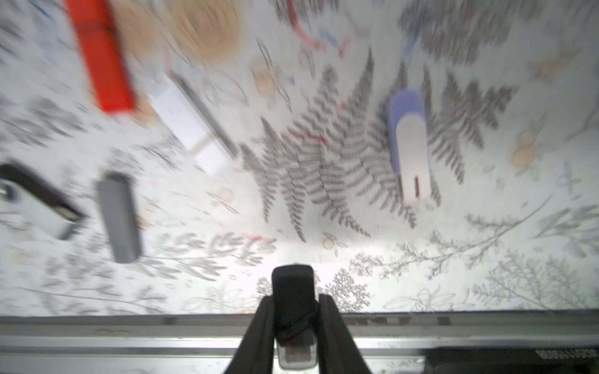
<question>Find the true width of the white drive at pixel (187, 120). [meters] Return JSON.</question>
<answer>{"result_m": 0.020}</answer>
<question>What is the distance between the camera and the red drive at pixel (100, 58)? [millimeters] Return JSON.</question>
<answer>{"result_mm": 110}</answer>
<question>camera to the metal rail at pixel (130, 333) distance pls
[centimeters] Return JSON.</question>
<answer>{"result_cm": 16.8}</answer>
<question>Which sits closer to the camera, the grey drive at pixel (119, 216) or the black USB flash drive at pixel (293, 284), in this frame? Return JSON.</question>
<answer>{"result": "black USB flash drive"}</answer>
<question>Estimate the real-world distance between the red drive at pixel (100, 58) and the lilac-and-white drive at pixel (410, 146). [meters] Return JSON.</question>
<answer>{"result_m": 0.171}</answer>
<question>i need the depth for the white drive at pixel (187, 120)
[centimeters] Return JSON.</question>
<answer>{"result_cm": 11.6}</answer>
